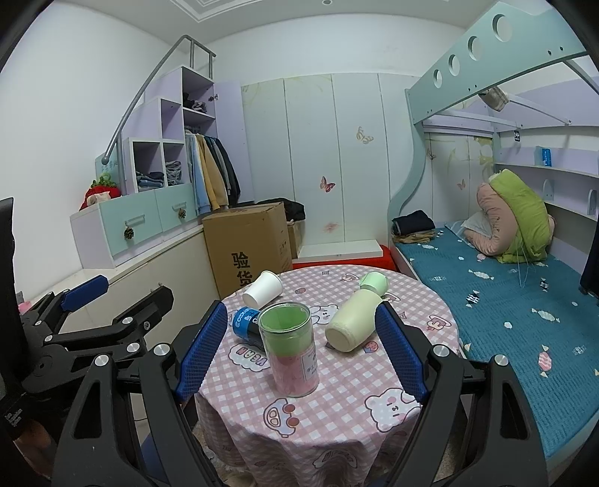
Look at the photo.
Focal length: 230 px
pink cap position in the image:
not found
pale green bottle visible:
yes
